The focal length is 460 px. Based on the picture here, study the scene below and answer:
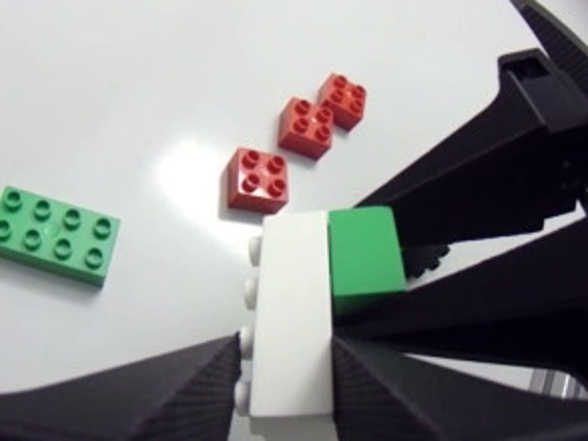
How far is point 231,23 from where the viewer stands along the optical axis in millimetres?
332

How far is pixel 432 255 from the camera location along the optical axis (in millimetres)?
283

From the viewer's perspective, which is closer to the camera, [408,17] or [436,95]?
[436,95]

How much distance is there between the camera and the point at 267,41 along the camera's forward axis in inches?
13.42

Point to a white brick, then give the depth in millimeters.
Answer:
[291,331], 117 millimeters

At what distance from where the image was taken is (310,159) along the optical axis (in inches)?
12.20

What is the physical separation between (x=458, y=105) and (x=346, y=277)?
36.9 cm

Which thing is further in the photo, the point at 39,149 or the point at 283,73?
the point at 283,73

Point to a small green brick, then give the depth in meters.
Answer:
(366, 263), 0.123 meters

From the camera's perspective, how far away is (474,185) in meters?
0.13

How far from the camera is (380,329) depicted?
11.4 cm

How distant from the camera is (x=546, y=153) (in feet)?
0.41

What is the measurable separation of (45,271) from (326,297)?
15.7cm

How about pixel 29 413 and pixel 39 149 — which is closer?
pixel 29 413

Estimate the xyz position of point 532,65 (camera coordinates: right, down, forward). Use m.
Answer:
(0.097, -0.062, 0.158)

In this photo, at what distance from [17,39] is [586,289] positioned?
1.058 ft

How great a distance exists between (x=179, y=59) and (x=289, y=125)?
0.299 feet

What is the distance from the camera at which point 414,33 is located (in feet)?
1.49

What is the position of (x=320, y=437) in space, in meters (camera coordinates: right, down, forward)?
(0.007, 0.059, 0.114)
